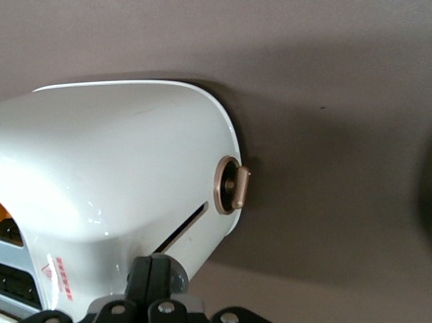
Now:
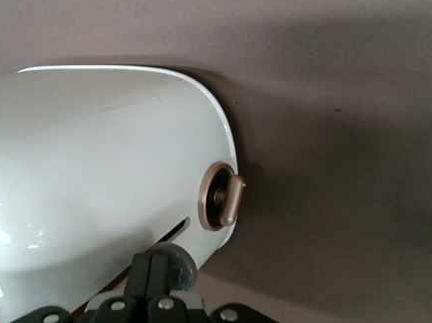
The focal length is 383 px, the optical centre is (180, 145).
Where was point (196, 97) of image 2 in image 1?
[205, 102]
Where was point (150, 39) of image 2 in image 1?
[158, 56]
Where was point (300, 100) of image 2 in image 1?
[290, 102]
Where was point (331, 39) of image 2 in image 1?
[313, 50]
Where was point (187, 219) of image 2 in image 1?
[206, 203]
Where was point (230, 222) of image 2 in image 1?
[240, 206]
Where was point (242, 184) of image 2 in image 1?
[248, 173]
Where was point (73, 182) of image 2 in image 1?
[122, 170]
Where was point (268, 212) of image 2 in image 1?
[268, 201]
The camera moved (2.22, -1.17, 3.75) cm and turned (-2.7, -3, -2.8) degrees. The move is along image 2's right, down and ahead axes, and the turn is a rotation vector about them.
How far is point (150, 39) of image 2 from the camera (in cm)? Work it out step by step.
In image 1: (158, 56)
Lens distortion: small
Without the rotation = (158, 56) rotated by (2.7, 3, 2.8) degrees = (183, 36)
Disparity in x = 183 - 150 = 33 px
Pixels from centre = 183 - 180 = 3 px
Depth = (focal length · move right - pixels from centre · move ahead) / disparity = (383 · 2.22 - 3 · 3.75) / 33 = (850.26 - 11.25) / 33 = 839.01 / 33 = 25.4 cm
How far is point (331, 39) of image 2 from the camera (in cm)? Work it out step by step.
In image 1: (313, 50)
Lens distortion: small
Without the rotation = (313, 50) rotated by (2.7, 3, 2.8) degrees = (343, 36)
Disparity in x = 343 - 331 = 12 px
Pixels from centre = 343 - 180 = 163 px
Depth = (focal length · move right - pixels from centre · move ahead) / disparity = (383 · 2.22 - 163 · 3.75) / 12 = (850.26 - 611.25) / 12 = 239.01 / 12 = 19.9 cm
